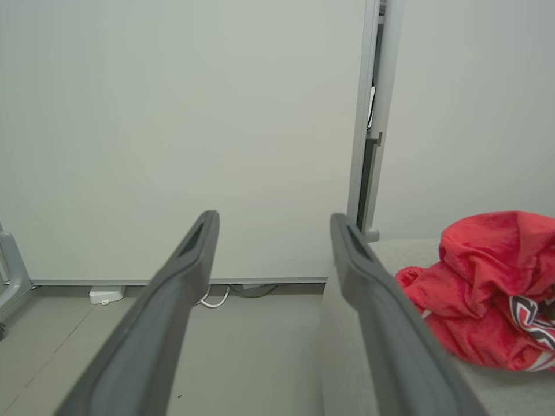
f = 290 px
Q1. Checking: how far is the clothing at (527, 289) from my camera right now?
A1. approx. 9.0 inches

Q2. I'd like to know the distance between the clothing at (527, 289) and the surface at (355, 69).
A2. approx. 22.4 inches

Q3. What's the z-distance of the surface at (533, 349) from the camera?
A3. approx. 8.7 inches

Q4. How far does the camera sit from the surface at (239, 37)?
A4. approx. 24.3 inches

Q5. Work out how far the surface at (207, 201) is from the surface at (490, 138).
A5. approx. 29.6 inches

